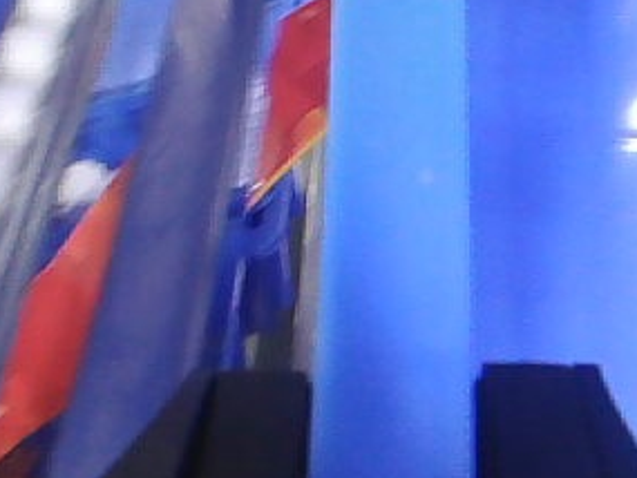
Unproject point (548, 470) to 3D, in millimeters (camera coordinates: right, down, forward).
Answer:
(20, 20, 96)

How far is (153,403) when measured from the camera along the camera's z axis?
35.0 centimetres

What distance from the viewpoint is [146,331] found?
372mm

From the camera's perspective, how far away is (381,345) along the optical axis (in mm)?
118

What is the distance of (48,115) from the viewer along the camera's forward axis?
0.478 metres

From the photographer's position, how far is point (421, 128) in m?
0.141

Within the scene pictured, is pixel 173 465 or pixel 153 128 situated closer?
pixel 173 465

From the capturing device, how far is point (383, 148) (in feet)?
0.453

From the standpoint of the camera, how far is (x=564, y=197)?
0.291 meters

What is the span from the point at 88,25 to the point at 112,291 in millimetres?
163

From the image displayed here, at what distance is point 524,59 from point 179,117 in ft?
0.549

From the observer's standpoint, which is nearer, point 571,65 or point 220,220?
point 571,65

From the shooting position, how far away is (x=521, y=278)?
28.6 centimetres

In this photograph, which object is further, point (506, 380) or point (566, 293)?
point (566, 293)

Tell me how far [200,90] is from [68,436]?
0.482 ft

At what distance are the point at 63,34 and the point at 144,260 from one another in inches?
5.98

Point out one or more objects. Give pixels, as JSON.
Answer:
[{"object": "red packet", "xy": [298, 90]}]

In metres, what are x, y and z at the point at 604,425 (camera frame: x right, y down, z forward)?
(0.026, 0.017, 0.101)
